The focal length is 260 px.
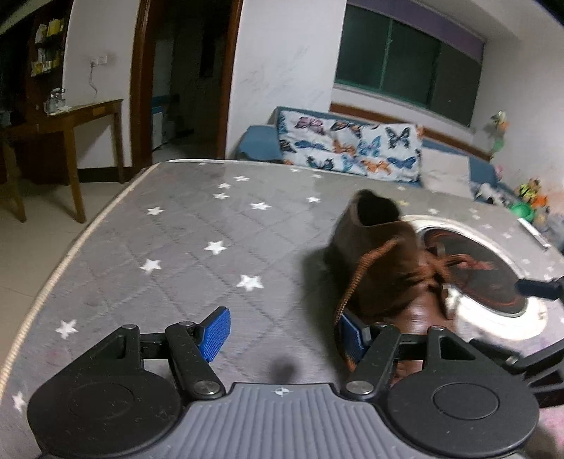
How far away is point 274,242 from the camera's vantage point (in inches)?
12.37

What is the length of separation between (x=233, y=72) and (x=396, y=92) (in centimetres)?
182.0

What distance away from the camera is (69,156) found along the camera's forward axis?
1.166m

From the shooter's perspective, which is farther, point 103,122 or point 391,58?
point 391,58

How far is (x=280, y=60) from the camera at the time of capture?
5.275 feet

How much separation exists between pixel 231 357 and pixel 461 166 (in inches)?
97.36

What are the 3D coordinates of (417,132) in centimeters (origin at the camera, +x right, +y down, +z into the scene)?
(107.1, -92.9, 174.6)

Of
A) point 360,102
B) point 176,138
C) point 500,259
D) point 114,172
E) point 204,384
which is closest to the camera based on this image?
point 204,384

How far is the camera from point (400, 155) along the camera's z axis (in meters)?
1.793

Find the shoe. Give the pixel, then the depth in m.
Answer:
(381, 268), 0.172 m

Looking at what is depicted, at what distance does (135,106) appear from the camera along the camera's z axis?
168.0 cm

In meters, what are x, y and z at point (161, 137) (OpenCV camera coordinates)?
(-1.588, -1.455, 2.938)

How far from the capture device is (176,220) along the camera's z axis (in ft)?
1.068

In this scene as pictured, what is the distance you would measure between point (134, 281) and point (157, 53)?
4.051m

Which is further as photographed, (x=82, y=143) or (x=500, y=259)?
(x=82, y=143)

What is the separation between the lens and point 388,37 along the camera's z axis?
1955mm

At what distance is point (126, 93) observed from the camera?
1.597m

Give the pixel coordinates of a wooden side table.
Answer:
[71, 117]

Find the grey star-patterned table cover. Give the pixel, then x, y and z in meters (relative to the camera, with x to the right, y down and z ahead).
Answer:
[176, 247], at (-0.121, -0.001, 0.280)

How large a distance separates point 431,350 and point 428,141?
2.409 m
